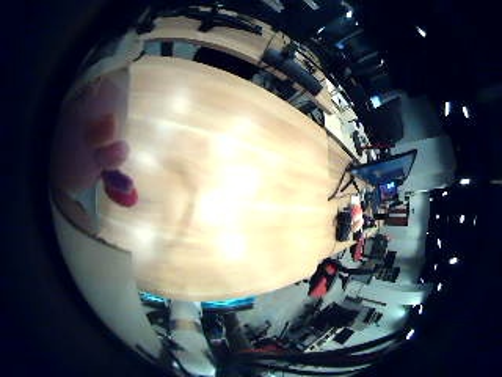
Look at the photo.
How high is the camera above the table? 30.1 cm.
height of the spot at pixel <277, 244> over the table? 0.0 cm.
